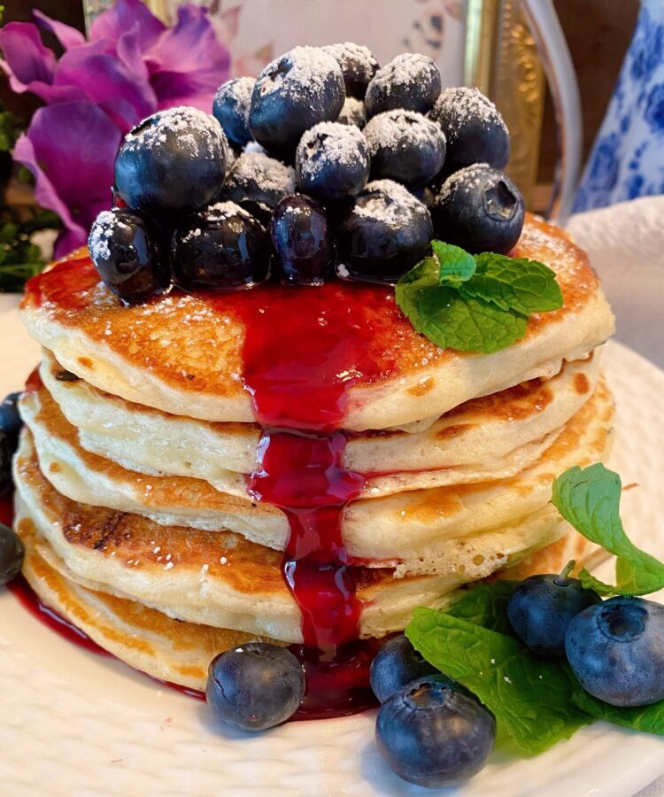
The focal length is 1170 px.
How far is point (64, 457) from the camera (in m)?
0.214
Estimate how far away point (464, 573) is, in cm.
20.1
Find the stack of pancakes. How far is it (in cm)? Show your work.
Pixel: (196, 452)
Endpoints: (19, 501), (608, 426)
Apparent span = √((608 − 19)² + (501 − 426)²) = 594 px
Real span ≈ 10.2 cm
Distance from the camera = focal length × real span ÷ apparent span = 1170 × 10.2 ÷ 594 = 20.1 cm
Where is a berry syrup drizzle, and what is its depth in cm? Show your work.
Pixel: (298, 449)
Endpoints: (259, 286), (366, 708)
Apparent span = √((366 − 259)² + (708 − 286)²) = 435 px
Real span ≈ 7.2 cm
Distance from the camera = focal length × real span ÷ apparent span = 1170 × 7.2 ÷ 435 = 19.4 cm
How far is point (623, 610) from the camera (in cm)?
18.3
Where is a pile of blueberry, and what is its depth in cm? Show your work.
Pixel: (309, 177)
Endpoints: (96, 220), (507, 142)
Apparent span = √((507 − 96)² + (220 − 142)²) = 418 px
Real span ≈ 7.2 cm
Distance from the camera = focal length × real span ÷ apparent span = 1170 × 7.2 ÷ 418 = 20.2 cm
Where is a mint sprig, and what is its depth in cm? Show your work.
Pixel: (474, 297)
Endpoints: (397, 299), (561, 296)
Apparent span = √((561 − 397)² + (299 − 296)²) = 164 px
Real span ≈ 2.8 cm
Distance from the camera = focal length × real span ÷ apparent span = 1170 × 2.8 ÷ 164 = 20.0 cm
